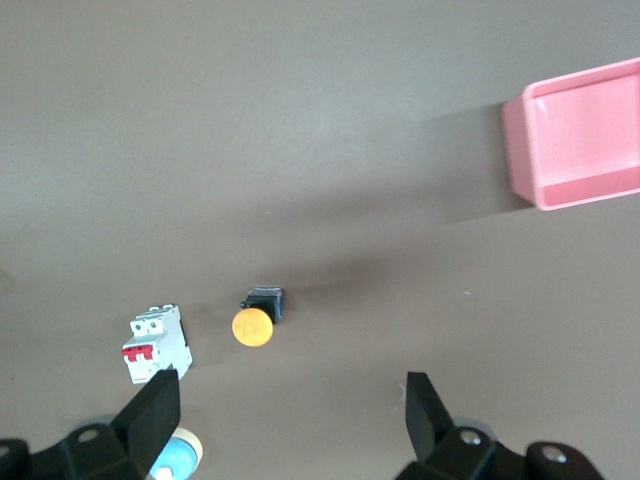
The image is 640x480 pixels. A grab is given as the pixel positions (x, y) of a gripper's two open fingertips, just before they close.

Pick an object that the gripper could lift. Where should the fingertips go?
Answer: [[144, 309], [160, 379]]

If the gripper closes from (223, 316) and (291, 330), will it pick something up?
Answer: Yes

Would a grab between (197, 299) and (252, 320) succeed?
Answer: No

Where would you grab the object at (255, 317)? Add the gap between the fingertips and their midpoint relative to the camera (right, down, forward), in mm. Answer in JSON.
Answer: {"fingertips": [[232, 301], [284, 329]], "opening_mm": 60, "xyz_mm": [-65, 76, 397]}

